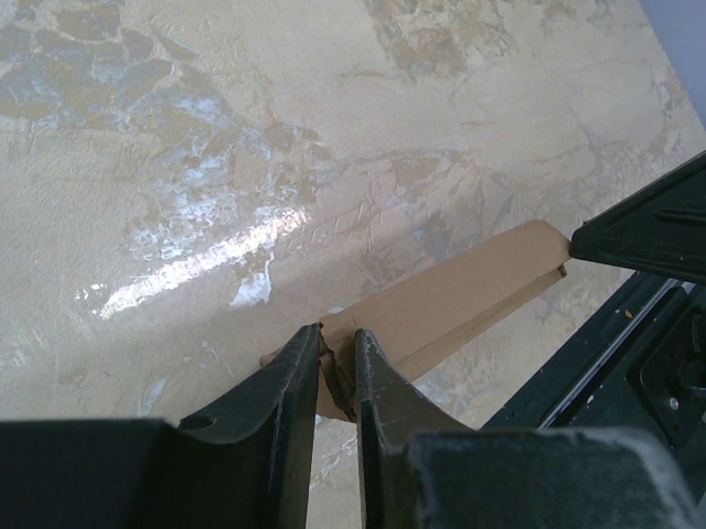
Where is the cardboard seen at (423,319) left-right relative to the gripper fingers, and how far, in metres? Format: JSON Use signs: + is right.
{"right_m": 0.032}
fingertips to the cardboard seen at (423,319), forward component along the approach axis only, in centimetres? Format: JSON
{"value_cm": 1.2}
